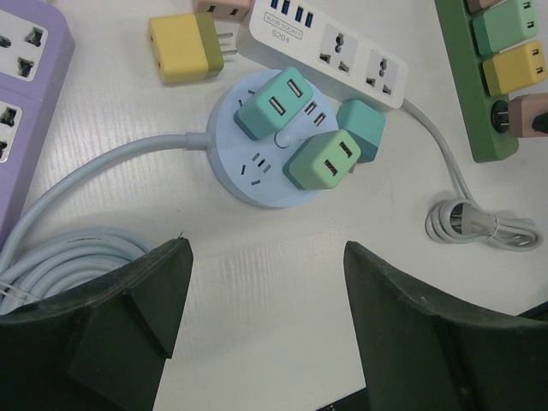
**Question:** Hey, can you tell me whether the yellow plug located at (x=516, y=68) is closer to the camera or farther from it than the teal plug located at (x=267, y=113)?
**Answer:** Farther.

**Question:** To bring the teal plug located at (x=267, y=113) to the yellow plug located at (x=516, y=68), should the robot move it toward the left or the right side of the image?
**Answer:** Right.

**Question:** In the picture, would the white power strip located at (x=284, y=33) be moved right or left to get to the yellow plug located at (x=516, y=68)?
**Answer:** Right.

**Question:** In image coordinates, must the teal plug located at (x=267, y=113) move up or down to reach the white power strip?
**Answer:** Up.

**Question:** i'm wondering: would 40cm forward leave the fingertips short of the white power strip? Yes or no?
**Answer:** No.

